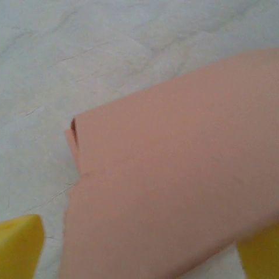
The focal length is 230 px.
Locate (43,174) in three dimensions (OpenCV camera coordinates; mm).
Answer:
(-76, 27, 180)

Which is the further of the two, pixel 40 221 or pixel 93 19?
pixel 93 19

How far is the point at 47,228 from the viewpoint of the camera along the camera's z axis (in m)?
0.163

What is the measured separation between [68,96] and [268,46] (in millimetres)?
207

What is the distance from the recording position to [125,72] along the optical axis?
221 millimetres

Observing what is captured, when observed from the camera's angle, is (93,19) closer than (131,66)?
No

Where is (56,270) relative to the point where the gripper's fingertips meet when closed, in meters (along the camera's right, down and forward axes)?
(-0.056, 0.053, 0.059)

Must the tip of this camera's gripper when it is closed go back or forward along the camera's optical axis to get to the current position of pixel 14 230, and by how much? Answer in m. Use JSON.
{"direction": "back", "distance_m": 0.018}

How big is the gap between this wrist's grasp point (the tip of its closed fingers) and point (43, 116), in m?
0.149

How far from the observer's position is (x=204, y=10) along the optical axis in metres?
0.257

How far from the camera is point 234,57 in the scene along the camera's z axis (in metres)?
0.226

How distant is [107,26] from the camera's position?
9.73 inches

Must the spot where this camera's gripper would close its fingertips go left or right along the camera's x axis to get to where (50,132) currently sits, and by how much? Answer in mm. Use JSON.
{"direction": "left", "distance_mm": 76}

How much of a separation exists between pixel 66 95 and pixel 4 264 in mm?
165

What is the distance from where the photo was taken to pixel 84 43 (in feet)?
0.779

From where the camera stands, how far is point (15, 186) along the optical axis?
176 millimetres

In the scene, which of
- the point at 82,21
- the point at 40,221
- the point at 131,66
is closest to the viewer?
the point at 40,221

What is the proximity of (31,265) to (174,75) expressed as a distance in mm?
189

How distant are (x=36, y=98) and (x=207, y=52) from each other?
0.173m

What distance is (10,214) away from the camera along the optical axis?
0.167 meters

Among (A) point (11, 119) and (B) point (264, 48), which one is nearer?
(A) point (11, 119)

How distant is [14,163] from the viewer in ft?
0.601

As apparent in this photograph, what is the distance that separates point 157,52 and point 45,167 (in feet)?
0.504

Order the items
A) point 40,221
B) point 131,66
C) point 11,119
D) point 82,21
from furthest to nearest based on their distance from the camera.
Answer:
point 82,21, point 131,66, point 11,119, point 40,221

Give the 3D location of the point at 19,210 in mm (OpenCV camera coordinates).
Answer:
(-90, 53, 168)

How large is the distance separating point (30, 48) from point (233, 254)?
0.262 meters

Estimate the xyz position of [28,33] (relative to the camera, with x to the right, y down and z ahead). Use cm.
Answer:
(-12.0, -11.4, 24.4)
